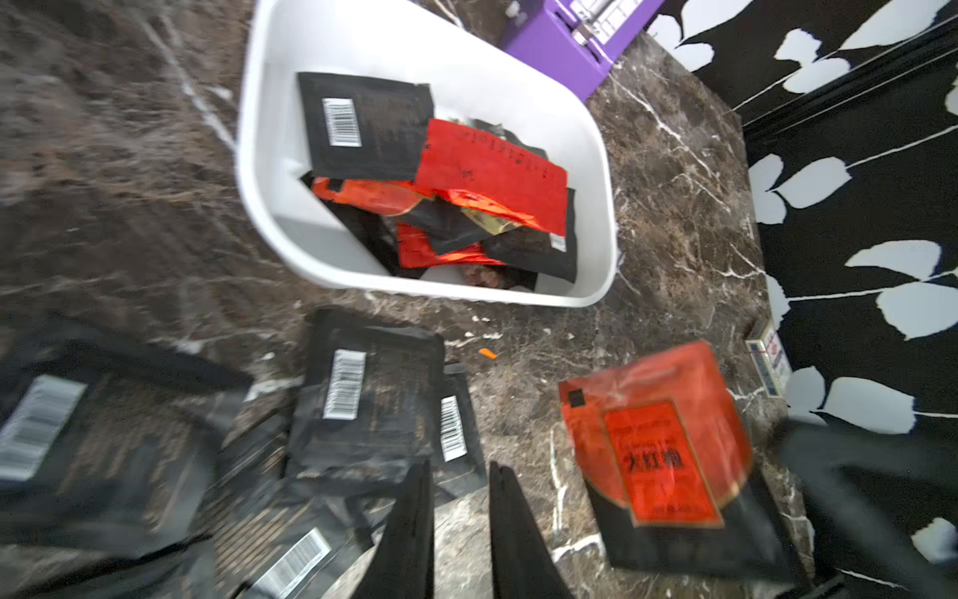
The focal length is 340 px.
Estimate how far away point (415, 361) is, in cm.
21.7
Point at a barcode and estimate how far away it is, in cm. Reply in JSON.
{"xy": [287, 572], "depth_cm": 17.2}
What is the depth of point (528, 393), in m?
0.27
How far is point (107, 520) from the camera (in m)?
0.14
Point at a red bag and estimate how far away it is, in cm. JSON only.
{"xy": [490, 175], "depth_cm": 21.8}
